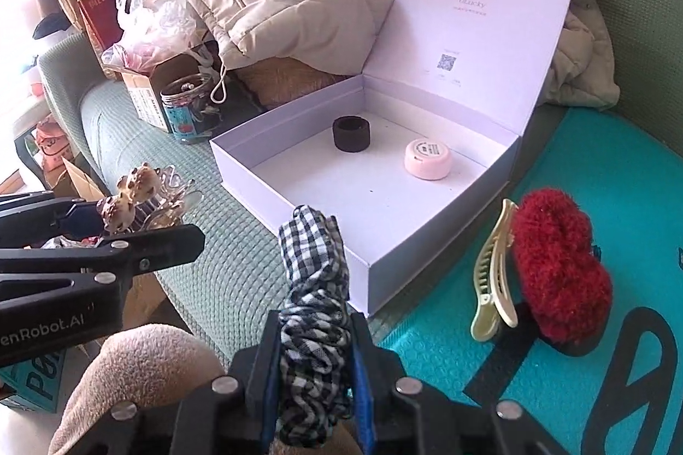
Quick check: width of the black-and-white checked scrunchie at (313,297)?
23 mm

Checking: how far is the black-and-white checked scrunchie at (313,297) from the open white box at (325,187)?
233 mm

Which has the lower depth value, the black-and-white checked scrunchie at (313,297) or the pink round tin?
The black-and-white checked scrunchie

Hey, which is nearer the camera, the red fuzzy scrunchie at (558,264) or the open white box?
The red fuzzy scrunchie

